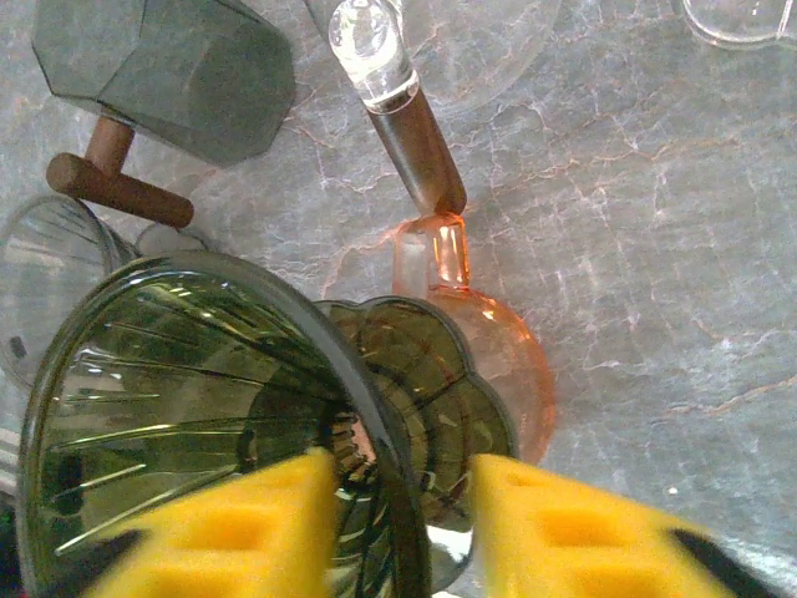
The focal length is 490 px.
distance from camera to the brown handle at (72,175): 22 cm.
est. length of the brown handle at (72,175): 8 cm.
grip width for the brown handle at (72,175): 2 cm.
